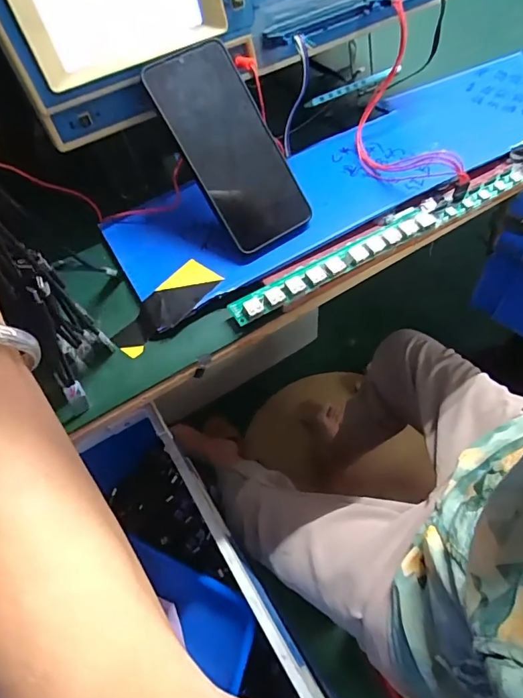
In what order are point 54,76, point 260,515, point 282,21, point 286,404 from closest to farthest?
point 54,76 → point 282,21 → point 260,515 → point 286,404

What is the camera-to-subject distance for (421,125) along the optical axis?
47.5cm

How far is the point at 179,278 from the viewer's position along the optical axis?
0.381 m

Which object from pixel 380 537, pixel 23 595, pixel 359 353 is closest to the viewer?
pixel 23 595

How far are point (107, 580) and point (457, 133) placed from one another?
49.9 centimetres

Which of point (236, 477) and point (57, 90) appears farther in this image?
point (236, 477)

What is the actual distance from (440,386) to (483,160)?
0.307 m

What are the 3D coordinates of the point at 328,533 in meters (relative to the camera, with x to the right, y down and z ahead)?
(0.086, 0.237, 0.554)

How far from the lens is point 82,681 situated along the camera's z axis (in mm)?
129

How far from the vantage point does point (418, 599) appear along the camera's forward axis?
435 millimetres

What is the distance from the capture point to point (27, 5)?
312mm

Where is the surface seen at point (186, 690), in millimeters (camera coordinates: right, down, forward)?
(-24, 110, 137)

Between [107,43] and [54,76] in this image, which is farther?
[107,43]

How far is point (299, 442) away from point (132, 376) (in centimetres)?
73.1

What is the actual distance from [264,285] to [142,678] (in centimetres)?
29.0

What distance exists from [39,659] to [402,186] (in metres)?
0.422

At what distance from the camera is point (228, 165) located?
1.221ft

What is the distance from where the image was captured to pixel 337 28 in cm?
41.0

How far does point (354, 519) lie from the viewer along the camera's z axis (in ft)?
1.858

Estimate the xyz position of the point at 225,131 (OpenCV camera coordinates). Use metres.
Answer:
(-0.029, -0.177, 0.368)

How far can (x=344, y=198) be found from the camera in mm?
411

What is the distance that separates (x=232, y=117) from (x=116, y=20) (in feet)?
0.583
